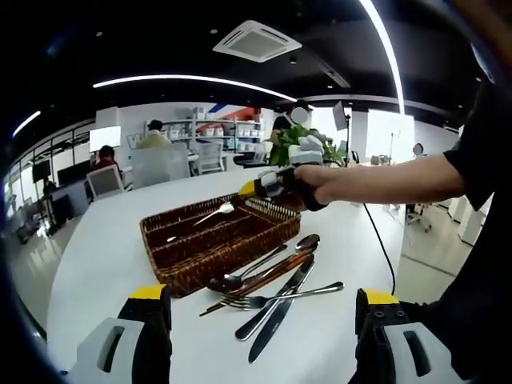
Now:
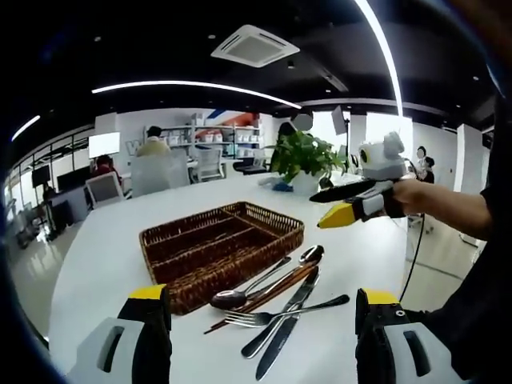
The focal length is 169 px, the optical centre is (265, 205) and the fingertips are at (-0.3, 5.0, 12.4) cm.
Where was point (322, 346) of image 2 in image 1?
[315, 330]
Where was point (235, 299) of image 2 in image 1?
[232, 283]
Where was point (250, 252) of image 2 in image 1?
[247, 238]
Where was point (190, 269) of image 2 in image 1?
[189, 254]
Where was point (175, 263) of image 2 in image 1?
[174, 248]
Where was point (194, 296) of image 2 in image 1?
[192, 278]
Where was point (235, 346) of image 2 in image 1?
[229, 328]
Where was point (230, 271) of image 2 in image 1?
[227, 255]
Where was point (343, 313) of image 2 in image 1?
[338, 299]
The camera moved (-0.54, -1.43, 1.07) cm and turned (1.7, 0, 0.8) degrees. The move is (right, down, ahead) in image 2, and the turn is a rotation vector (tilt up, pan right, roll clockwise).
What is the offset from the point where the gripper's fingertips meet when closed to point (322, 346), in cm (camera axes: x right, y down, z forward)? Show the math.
Match in image 1: (315, 330)
Lens distortion: too large to triangulate
Estimated depth ≈ 15.3 cm
Right of the camera ≈ 7.3 cm
Down from the camera ≈ 18.1 cm
From the fingertips = (right, down, depth) − fingertips = (7.3, 18.1, 15.3) − (-0.3, 5.0, 12.4) = (7.6, 13.1, 2.9) cm
Would closing now pinch that exact spot? no
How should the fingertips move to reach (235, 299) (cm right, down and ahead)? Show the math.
Match in image 1: (232, 283)
Lens distortion: too large to triangulate
Estimated depth ≈ 22.0 cm
Right of the camera ≈ -4.3 cm
Down from the camera ≈ 13.8 cm
From the fingertips = (right, down, depth) − fingertips = (-4.3, 13.8, 22.0) − (-0.3, 5.0, 12.4) = (-4.0, 8.8, 9.6) cm
Would closing now pinch that exact spot? no
